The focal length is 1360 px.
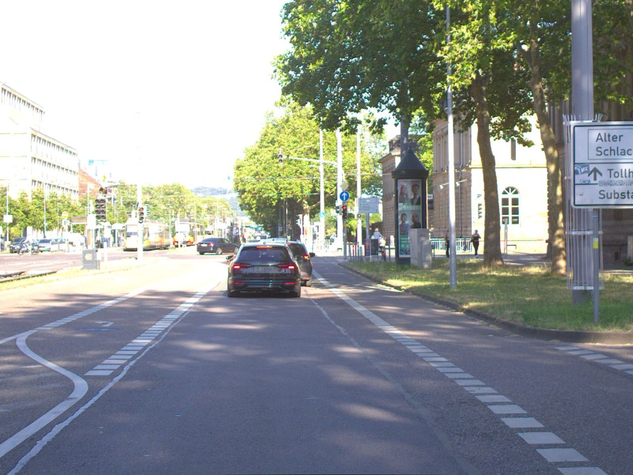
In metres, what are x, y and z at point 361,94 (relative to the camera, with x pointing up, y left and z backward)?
(5.48, -1.74, -52.15)

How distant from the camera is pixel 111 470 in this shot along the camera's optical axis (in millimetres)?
8264

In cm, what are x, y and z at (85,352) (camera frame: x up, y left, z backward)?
(-143, 289, -1698)

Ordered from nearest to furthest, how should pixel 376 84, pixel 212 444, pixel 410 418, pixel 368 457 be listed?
pixel 368 457 → pixel 212 444 → pixel 410 418 → pixel 376 84

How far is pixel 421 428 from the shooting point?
9.85m

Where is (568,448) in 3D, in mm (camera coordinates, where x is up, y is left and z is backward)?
(-1373, -1654, -8885)

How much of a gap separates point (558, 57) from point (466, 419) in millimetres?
37712

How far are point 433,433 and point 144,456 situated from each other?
2156mm

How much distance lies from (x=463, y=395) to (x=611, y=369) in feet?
10.1

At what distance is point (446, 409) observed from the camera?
35.8ft

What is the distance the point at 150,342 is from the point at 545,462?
1102cm

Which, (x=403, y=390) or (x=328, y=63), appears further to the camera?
(x=328, y=63)

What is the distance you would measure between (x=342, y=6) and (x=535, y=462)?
38.1m

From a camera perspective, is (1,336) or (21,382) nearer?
(21,382)

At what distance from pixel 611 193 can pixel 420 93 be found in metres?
32.9

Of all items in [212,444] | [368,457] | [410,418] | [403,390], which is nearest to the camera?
[368,457]

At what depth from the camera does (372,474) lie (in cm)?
804

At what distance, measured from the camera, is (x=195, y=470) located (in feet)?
26.8

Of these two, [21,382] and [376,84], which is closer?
[21,382]

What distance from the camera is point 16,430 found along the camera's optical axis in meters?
9.92

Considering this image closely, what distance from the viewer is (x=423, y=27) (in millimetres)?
42790

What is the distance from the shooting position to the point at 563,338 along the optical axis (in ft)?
62.4

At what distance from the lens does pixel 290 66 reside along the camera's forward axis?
49.1 m
